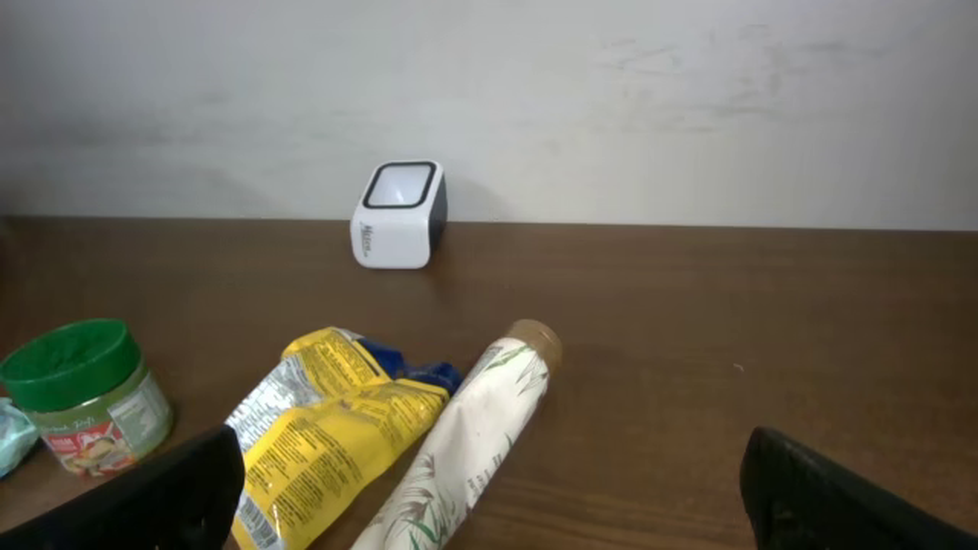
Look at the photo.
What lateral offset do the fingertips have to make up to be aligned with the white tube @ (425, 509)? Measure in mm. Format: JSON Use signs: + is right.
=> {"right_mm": -27}
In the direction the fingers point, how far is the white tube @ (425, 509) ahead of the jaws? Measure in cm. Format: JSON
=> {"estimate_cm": 8.8}
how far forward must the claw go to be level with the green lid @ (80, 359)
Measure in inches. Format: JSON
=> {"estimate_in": 7.1}
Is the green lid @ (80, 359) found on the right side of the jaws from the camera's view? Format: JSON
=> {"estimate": false}
